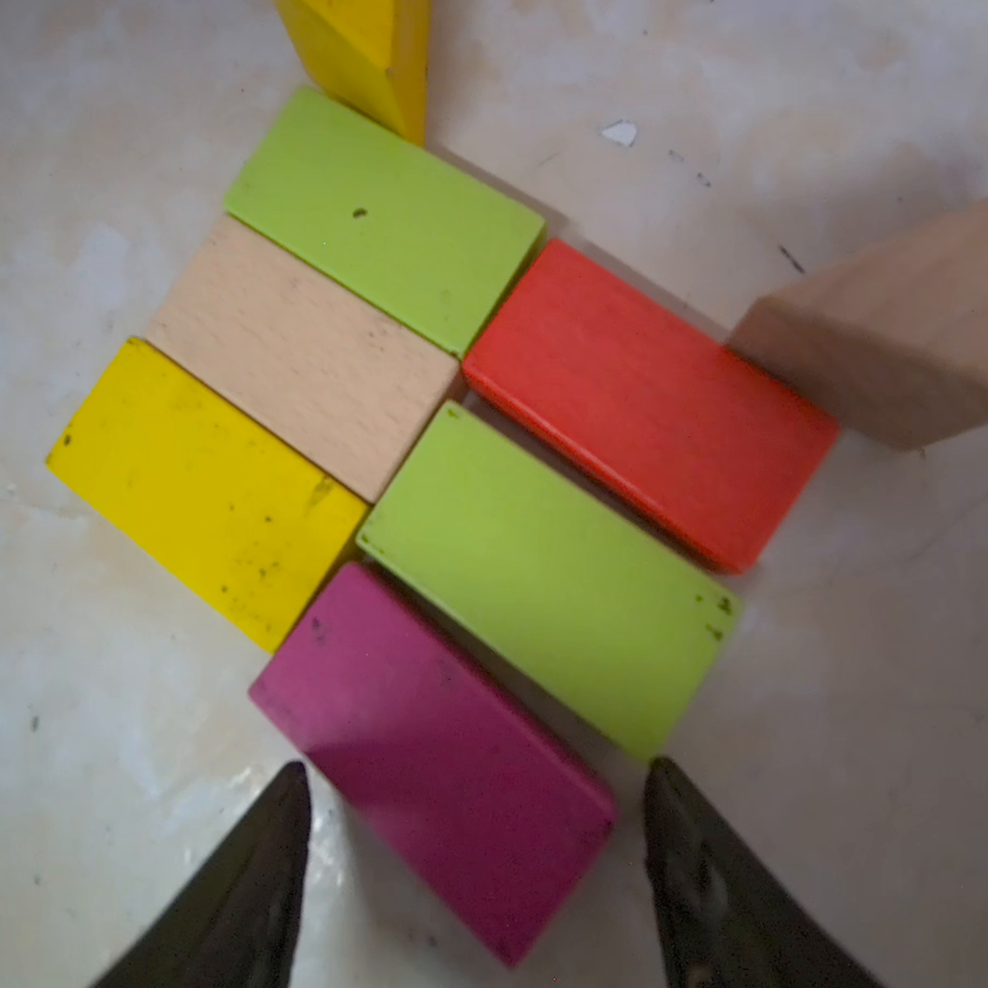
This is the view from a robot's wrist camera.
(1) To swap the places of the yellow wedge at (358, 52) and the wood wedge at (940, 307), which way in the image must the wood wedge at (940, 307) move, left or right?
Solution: Left
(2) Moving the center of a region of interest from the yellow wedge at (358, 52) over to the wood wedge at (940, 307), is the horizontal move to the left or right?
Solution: Right
